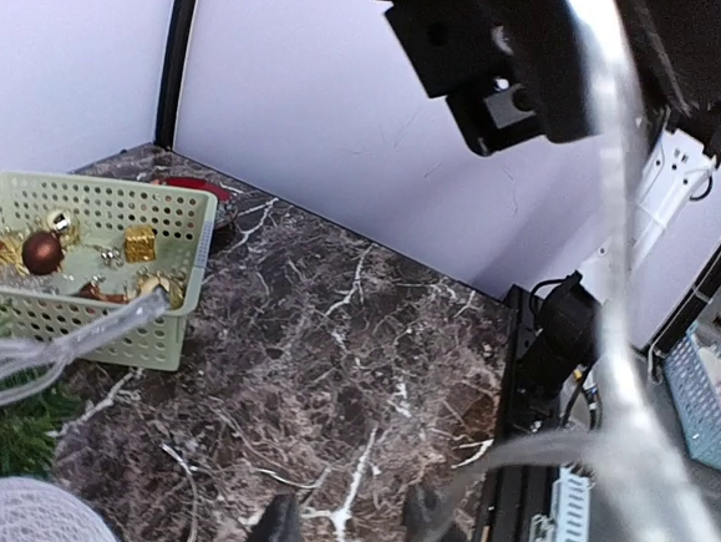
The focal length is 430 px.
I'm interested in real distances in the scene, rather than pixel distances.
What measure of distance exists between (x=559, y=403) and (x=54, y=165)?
0.82 metres

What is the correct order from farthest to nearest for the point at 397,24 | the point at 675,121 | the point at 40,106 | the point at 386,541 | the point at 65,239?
the point at 40,106
the point at 65,239
the point at 675,121
the point at 397,24
the point at 386,541

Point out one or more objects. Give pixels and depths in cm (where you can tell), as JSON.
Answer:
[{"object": "pale green basket", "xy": [92, 275], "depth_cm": 40.8}, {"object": "white ball", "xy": [30, 531], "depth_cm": 6.1}, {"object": "string strand", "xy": [614, 232]}]

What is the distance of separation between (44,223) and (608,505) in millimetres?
708

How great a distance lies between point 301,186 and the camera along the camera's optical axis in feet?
2.44

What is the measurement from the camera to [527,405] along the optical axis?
17.49 inches

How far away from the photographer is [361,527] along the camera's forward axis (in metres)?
0.29

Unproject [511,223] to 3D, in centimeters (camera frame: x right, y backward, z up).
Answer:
(23.7, -64.3, 7.5)

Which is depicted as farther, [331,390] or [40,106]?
[40,106]

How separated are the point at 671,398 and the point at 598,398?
0.23m

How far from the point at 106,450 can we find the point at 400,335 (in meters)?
0.34

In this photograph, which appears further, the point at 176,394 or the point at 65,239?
the point at 65,239

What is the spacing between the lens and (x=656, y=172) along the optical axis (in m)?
0.35

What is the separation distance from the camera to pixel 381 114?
2.089ft

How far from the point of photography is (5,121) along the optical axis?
1.420 ft

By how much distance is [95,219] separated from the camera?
0.45 m

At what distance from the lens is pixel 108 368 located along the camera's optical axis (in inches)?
13.15

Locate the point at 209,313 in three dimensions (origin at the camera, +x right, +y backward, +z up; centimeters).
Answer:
(-15.9, -43.2, -4.4)
